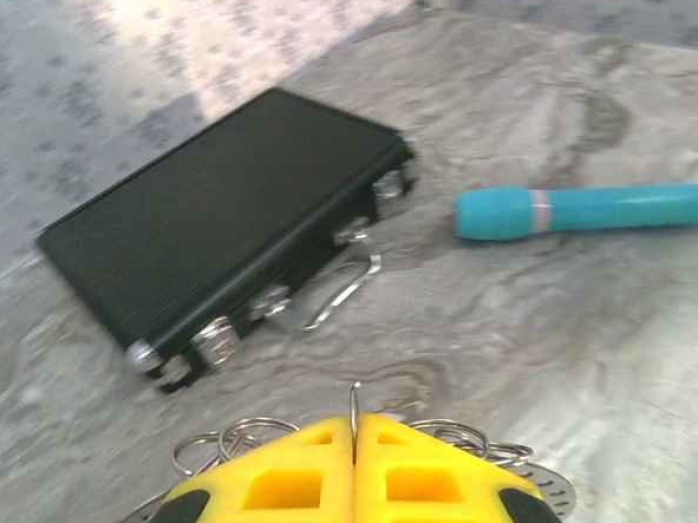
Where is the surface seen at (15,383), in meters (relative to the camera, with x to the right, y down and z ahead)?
(-0.281, 0.102, 0.382)

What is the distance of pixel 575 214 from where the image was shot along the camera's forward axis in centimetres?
37.4

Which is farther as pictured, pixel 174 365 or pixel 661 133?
pixel 661 133

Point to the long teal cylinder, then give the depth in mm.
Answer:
(575,210), 373 mm

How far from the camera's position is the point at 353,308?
37.9 cm

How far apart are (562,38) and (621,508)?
0.586 m

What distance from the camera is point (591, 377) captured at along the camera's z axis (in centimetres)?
31.0

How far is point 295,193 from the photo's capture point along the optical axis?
38.7 cm

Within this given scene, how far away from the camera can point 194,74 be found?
0.575m

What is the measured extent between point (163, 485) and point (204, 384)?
75 millimetres

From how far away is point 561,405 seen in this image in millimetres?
300

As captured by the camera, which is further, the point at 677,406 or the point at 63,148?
the point at 63,148

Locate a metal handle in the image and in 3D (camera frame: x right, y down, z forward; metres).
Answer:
(372,265), at (0.020, 0.003, 0.395)

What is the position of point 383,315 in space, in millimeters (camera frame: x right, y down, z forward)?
(27, 43, 370)

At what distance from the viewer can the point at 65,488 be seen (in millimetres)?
314

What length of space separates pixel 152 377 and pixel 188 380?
31mm

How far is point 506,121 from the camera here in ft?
1.700

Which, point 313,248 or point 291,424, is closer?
point 291,424

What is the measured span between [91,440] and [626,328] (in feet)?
1.305
